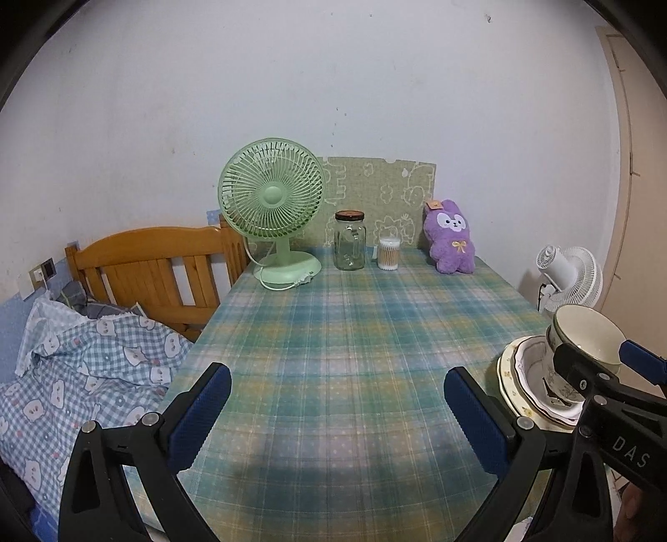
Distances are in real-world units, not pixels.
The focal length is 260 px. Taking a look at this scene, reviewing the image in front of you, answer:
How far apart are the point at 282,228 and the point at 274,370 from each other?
0.286m

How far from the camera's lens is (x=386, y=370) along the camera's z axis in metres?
0.344

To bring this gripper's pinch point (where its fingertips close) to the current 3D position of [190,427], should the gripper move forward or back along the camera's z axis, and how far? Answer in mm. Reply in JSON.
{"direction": "back", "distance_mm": 63}

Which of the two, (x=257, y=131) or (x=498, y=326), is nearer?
(x=498, y=326)

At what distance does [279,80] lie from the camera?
51.4cm

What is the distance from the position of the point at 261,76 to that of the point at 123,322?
0.903 metres

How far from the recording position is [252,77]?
50.0cm

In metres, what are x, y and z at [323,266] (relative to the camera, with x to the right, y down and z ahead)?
(-0.034, -0.064, 0.669)

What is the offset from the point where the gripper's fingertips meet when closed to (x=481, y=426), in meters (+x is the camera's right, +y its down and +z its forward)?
(0.051, 0.013, -0.060)

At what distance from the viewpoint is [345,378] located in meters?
0.333

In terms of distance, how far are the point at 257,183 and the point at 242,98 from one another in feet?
1.204

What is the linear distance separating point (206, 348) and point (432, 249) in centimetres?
58.2

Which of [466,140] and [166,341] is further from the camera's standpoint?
[166,341]

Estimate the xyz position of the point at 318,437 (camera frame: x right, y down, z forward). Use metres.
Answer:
(-0.020, 0.163, 0.253)

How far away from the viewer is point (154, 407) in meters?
0.416

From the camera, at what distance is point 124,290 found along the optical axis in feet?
2.537

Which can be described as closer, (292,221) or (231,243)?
(292,221)

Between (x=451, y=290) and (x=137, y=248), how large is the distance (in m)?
0.988

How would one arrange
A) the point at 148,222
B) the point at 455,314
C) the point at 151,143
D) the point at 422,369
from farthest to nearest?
the point at 148,222 → the point at 151,143 → the point at 455,314 → the point at 422,369

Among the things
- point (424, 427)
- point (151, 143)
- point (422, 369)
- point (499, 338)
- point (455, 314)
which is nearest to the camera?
point (424, 427)

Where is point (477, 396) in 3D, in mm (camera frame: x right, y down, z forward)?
(52, 39, 79)

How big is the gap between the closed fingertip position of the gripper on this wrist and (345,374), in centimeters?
22.6

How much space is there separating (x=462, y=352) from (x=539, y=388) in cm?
14.3

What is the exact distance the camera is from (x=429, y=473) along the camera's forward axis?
0.203 m

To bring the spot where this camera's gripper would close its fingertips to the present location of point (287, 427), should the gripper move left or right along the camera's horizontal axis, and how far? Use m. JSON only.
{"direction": "left", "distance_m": 0.056}

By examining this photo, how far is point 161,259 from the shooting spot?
0.729m

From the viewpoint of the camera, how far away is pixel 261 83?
51.3 centimetres
